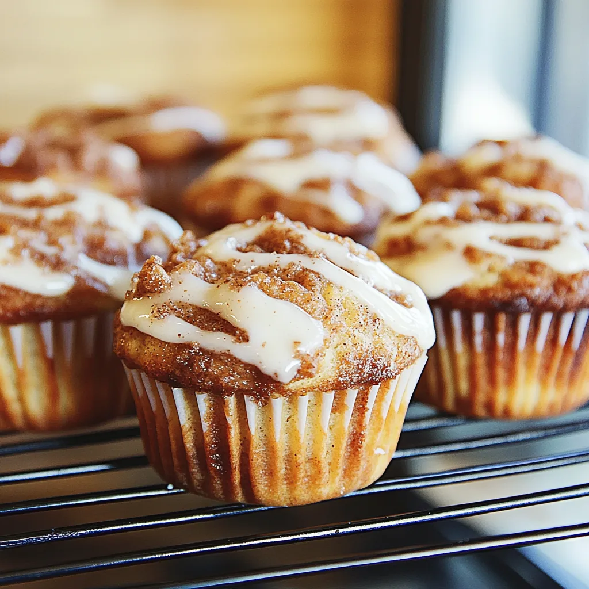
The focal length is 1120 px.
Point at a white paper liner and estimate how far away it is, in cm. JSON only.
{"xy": [271, 439], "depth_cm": 26.2}
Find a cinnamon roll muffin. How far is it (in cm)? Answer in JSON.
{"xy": [272, 361], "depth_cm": 24.6}
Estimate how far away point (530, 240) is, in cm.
30.1
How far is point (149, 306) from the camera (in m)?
0.257
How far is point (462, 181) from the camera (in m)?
0.375
